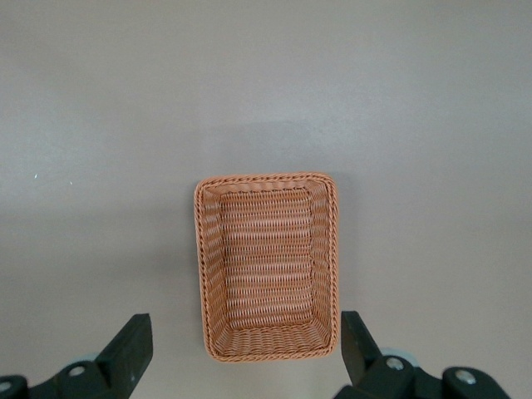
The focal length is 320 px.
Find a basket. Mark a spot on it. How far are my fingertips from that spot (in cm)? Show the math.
Where the fingertips would meet: pixel (246, 317), depth ≈ 16.4 cm
Basket: pixel (267, 228), depth ≈ 61.0 cm
Forward = object depth - fingertip depth = 61.0 - 16.4 = 44.6 cm
Right of the fingertips ≈ 0.9 cm
Down from the fingertips ≈ -0.8 cm
Straight-line distance = √(forward² + right² + down²) = √(44.6² + 0.9² + (-0.8)²) = 44.6 cm
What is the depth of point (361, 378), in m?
0.106
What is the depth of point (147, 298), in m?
0.630
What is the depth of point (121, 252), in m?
0.618
